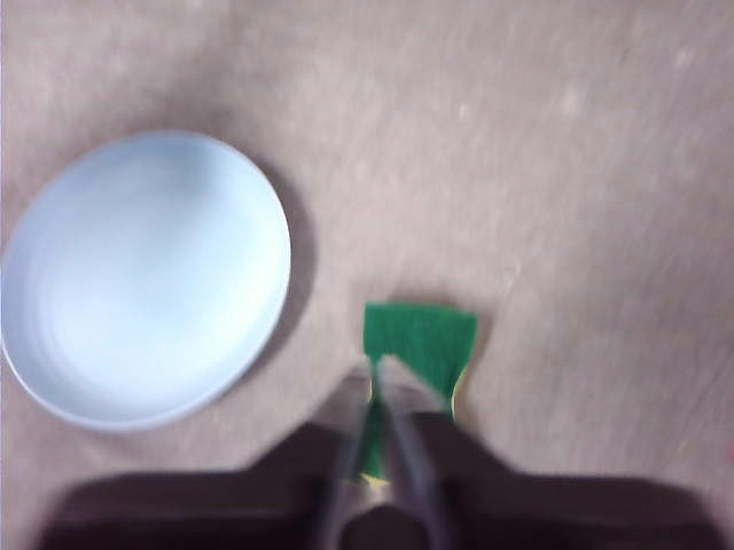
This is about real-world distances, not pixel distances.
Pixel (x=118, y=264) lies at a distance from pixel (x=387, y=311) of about 20.1 cm.
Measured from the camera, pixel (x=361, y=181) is 37.7 cm away.
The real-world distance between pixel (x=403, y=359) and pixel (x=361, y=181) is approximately 14.3 cm.
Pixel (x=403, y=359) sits 30.0 cm from the camera.
